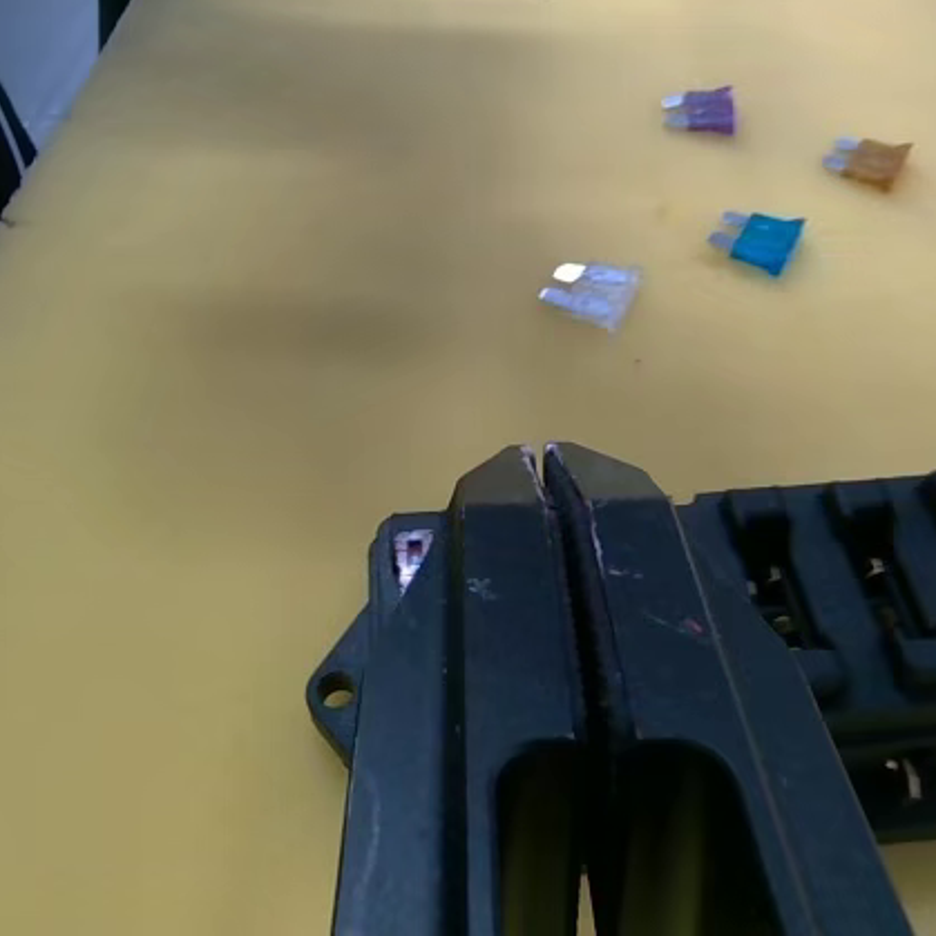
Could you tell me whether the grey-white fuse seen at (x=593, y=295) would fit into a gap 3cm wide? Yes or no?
Yes.
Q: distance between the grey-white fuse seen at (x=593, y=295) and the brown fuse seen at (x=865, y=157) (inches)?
3.6in.
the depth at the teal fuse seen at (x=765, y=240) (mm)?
201mm.
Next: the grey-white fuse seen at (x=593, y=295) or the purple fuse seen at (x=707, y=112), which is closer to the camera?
The grey-white fuse.
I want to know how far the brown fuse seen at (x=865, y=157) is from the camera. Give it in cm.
22.5cm.
